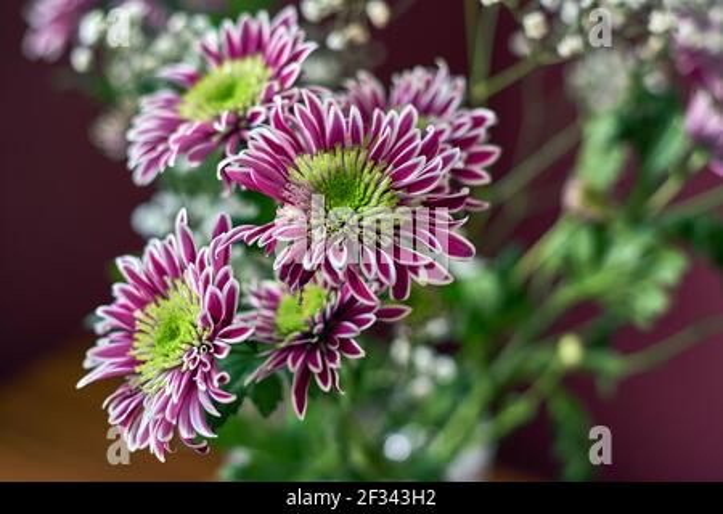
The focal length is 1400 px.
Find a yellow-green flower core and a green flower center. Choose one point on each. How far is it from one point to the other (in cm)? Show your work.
Yellow-green flower core: pixel (166, 333), depth ≈ 35.4 cm
Green flower center: pixel (346, 180), depth ≈ 34.5 cm
Difference across the image ≈ 5.9 cm
Depth difference = 35.4 - 34.5 = 0.9 cm
Straight-line distance = sqrt(difference across the image^2 + depth difference^2) = sqrt(5.9^2 + 0.9^2) = 6.0 cm
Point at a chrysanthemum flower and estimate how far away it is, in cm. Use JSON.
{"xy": [351, 198], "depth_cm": 34.2}
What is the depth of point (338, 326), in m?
0.348
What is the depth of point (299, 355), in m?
0.354
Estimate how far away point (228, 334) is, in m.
0.340
